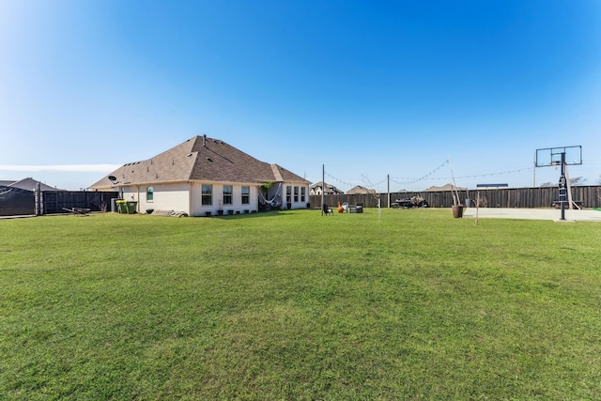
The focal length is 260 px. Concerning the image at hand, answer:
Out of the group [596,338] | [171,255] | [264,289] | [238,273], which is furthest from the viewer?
[171,255]

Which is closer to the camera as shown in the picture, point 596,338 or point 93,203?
point 596,338

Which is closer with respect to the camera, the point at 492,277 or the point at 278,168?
the point at 492,277

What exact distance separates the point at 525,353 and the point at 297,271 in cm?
309

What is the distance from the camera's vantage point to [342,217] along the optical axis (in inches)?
606

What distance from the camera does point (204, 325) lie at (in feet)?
8.78

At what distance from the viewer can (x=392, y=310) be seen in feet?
9.93

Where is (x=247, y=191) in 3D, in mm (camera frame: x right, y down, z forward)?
(-4053, -717, 19516)

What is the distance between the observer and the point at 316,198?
1170 inches

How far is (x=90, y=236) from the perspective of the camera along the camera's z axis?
27.6 ft

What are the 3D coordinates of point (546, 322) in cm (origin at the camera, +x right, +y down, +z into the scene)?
(260, 129, 271)

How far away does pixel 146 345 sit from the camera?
2307 millimetres

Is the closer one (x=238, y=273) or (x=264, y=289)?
(x=264, y=289)

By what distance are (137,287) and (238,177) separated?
1587 centimetres

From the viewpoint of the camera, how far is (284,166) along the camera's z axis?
86.3ft

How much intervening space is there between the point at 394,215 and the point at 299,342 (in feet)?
50.4

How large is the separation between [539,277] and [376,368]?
3956mm

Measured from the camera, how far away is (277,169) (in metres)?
25.2

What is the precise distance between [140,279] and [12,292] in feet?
4.99

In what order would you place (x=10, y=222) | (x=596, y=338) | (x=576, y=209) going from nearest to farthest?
(x=596, y=338) < (x=10, y=222) < (x=576, y=209)

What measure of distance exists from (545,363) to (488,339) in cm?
41

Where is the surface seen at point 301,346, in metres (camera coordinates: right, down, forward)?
(0.01, 1.32, 2.31)

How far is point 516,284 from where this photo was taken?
153 inches
